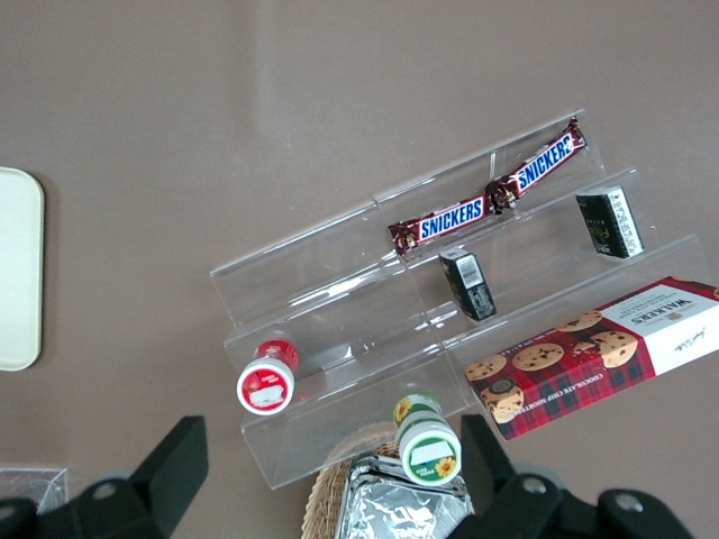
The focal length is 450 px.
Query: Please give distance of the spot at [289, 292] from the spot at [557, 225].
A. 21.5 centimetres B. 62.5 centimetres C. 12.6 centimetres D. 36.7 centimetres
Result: D
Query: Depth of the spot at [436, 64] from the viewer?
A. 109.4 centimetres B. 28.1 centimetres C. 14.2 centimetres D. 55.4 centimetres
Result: D
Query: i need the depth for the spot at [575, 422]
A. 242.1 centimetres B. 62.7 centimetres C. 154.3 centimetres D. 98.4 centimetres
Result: B
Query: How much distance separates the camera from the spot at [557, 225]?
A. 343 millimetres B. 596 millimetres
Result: B
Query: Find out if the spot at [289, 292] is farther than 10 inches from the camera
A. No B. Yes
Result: B
